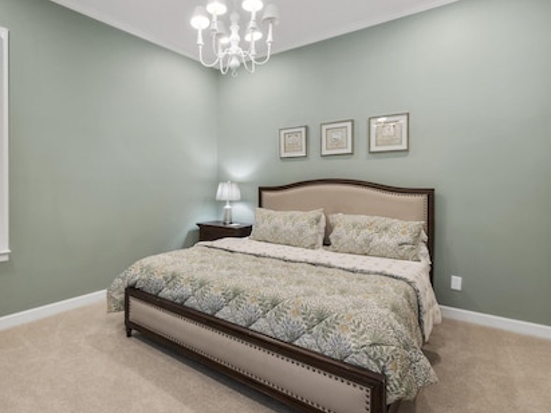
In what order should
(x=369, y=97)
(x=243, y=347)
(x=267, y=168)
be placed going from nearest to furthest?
1. (x=243, y=347)
2. (x=369, y=97)
3. (x=267, y=168)

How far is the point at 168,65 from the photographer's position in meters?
4.11

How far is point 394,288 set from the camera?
7.49 feet

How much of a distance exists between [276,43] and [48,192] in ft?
9.96

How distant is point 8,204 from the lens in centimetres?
266

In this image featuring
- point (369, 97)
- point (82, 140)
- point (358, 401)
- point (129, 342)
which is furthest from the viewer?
point (369, 97)

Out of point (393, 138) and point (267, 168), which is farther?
point (267, 168)

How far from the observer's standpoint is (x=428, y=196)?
3.47m

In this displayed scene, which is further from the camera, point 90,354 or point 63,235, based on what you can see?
point 63,235

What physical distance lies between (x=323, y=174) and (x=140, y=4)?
8.49 feet

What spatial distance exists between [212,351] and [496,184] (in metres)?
2.72

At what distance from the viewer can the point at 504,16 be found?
317cm

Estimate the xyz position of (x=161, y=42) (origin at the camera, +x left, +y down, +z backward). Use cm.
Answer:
(136, -194, -393)

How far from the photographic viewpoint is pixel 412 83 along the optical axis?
3591 millimetres

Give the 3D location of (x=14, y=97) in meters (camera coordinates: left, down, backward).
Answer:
(2.21, -0.92, -2.66)

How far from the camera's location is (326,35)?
3.99 metres

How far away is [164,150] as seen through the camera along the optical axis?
13.5 feet

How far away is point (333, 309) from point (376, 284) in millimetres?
527

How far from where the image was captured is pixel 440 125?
3482 millimetres

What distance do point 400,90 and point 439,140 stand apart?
2.04 ft

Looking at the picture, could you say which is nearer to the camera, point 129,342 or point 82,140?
point 129,342

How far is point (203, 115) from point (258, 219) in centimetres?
179

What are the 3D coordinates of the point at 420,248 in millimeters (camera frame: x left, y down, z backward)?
(-1200, 350, -3227)
